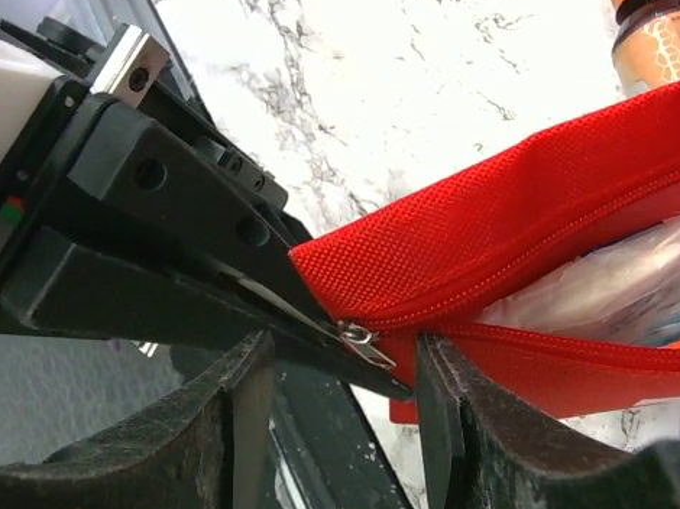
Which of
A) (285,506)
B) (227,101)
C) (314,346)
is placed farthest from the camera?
(227,101)

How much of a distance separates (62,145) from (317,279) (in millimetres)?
63

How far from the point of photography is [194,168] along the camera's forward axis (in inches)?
5.39

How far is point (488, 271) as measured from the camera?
139 mm

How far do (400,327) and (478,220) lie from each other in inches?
1.30

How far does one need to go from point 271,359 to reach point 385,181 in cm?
23.3

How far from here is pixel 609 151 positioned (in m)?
0.134

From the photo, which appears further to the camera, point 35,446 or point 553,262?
point 35,446

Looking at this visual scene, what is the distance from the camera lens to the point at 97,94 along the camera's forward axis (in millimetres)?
130

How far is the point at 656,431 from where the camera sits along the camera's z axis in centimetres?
24.5

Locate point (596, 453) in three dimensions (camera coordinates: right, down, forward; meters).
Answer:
(0.032, 0.025, 0.068)

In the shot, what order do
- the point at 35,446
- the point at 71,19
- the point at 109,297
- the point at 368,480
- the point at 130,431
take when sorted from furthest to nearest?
the point at 71,19 > the point at 35,446 > the point at 368,480 > the point at 109,297 > the point at 130,431

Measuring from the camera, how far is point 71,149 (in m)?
0.127

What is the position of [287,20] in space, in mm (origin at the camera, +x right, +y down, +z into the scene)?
(-40, -177, 437)

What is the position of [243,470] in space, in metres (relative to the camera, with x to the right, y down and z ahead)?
(-0.018, 0.041, 0.107)

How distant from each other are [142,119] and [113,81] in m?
0.017

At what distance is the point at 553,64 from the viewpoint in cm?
30.6

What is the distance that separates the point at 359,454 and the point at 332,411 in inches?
1.25

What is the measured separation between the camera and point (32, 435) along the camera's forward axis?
0.541 meters

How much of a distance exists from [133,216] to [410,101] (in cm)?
25.9

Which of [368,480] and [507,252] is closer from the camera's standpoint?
[507,252]

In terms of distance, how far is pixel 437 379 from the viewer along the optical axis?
0.107m

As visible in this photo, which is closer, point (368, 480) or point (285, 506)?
point (368, 480)
